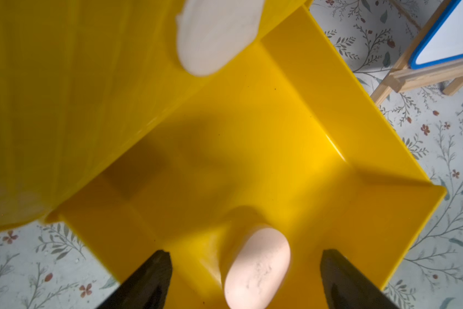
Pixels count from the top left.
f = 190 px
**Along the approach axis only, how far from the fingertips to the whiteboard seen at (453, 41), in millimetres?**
161

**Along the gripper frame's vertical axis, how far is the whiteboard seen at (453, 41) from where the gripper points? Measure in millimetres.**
up by 99

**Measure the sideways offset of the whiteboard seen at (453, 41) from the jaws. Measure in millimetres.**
right by 221

